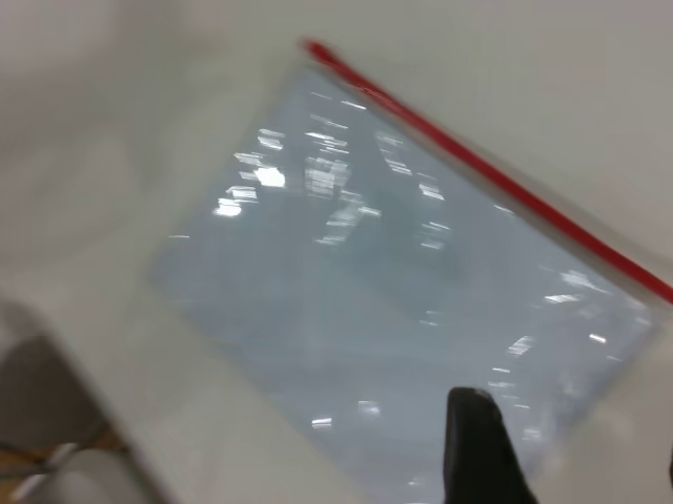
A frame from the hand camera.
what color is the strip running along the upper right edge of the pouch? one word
red
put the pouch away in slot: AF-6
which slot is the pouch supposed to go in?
it should go in slot AF-6.
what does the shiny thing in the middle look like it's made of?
clear plastic
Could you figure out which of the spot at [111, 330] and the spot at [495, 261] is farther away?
In terms of distance to the camera, between the spot at [111, 330] and the spot at [495, 261] the larger belongs to the spot at [111, 330].
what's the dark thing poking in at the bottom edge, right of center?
it looks like the tip of a black gripper finger.
